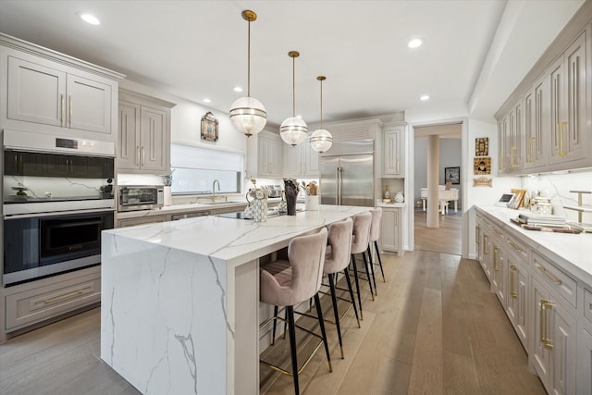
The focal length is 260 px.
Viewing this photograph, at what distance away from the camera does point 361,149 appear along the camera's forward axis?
4938mm

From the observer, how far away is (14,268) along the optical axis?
2.17m

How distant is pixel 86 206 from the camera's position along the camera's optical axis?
103 inches

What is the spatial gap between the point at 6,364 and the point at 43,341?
276 mm

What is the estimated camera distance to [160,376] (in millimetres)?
1471

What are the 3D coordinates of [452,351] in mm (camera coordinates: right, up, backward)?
(1212, -1194, -2006)

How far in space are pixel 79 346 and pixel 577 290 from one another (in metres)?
3.27

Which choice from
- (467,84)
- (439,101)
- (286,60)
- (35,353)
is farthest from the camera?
(439,101)

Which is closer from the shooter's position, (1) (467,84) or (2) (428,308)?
(2) (428,308)

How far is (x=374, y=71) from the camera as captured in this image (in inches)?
128

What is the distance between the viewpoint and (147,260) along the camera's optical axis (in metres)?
1.52

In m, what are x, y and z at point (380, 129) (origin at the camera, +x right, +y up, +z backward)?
(1.64, 1.31, -5.04)

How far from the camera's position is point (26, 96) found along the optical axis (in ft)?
7.34

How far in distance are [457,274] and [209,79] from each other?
14.5 feet

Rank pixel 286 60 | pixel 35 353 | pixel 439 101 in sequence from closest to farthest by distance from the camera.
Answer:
pixel 35 353 < pixel 286 60 < pixel 439 101

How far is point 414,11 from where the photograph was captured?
2129 mm

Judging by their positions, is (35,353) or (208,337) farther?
(35,353)

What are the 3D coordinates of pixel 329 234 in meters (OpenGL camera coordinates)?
(0.26, -0.29, -2.03)

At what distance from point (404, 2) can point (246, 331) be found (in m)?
2.57

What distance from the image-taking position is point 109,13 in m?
2.17

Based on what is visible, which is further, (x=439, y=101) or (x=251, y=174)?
(x=251, y=174)

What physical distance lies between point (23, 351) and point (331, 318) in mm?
2502

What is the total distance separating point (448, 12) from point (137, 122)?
3555 millimetres
